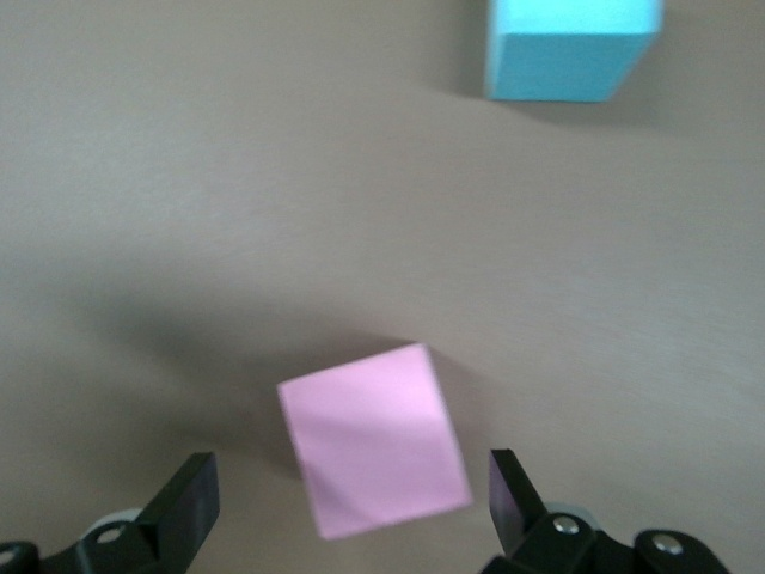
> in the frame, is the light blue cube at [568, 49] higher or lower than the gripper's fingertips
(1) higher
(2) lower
(1)
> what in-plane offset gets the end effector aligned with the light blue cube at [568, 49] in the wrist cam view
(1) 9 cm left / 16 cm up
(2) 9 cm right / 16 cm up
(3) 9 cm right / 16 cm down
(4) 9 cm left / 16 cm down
(2)
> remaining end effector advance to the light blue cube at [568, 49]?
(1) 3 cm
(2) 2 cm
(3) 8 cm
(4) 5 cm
(4)
